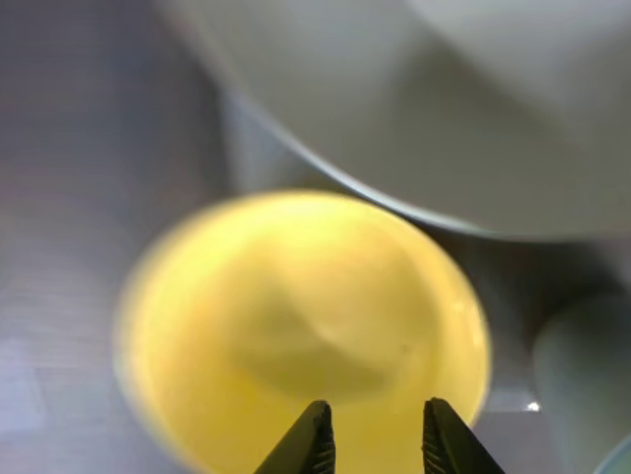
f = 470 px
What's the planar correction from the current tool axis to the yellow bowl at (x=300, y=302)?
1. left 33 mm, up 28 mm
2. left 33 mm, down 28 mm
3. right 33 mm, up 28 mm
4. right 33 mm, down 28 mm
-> 2.
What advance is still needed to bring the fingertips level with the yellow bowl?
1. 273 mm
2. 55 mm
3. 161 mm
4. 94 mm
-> 4.
